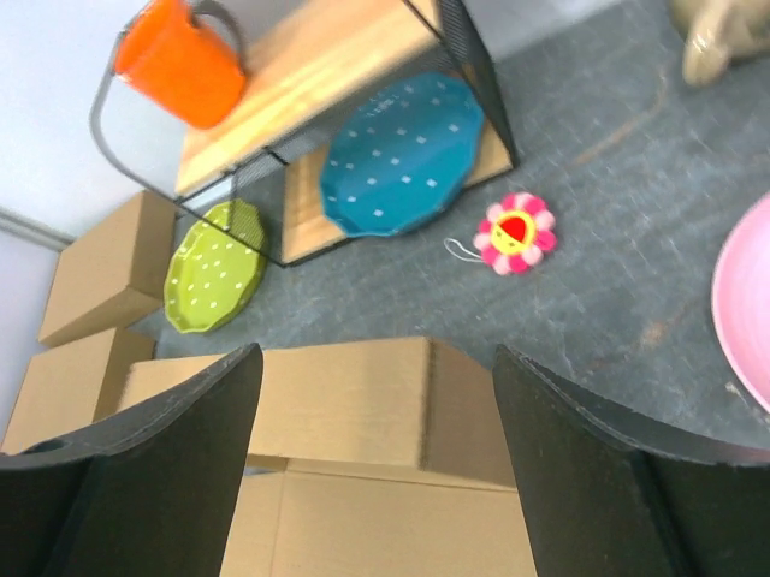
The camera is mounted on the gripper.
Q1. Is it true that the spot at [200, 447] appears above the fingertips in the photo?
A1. no

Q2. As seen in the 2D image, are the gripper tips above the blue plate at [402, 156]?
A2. no

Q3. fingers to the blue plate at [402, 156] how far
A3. ~38.9 cm

